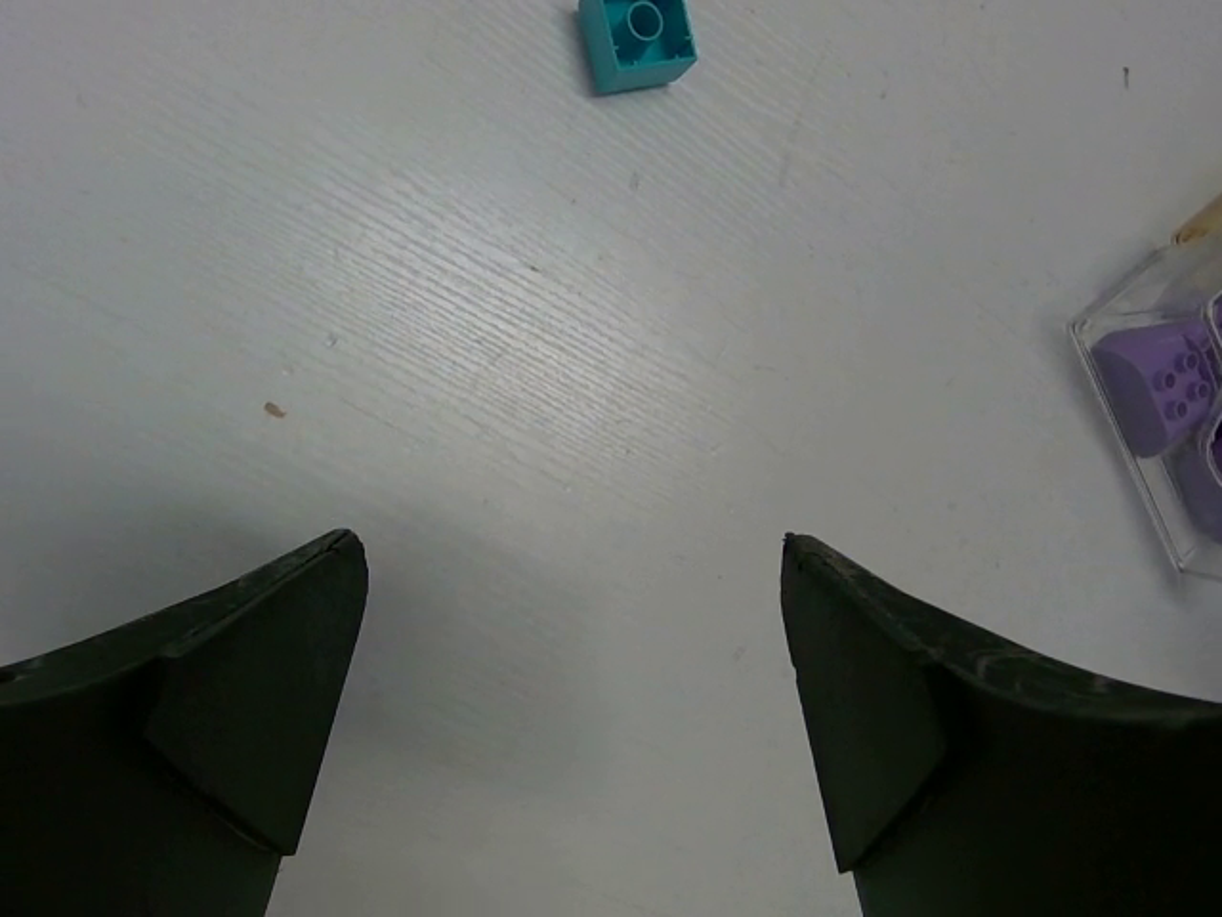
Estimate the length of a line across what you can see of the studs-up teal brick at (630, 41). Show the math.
Real span ≈ 3.6 cm
Edges: (587, 48), (689, 32)
Apparent span = √((689 − 587)² + (48 − 32)²) = 103 px
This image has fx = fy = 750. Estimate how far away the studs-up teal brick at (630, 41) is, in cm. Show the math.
Distance from the camera = focal length × real span ÷ apparent span = 750 × 3.6 ÷ 103 = 26.2 cm
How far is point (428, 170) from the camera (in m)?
0.256
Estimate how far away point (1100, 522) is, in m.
0.367
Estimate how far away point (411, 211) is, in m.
0.255
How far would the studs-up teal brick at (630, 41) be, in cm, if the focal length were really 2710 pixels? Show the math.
Distance from the camera = focal length × real span ÷ apparent span = 2710 × 3.6 ÷ 103 = 94.7 cm
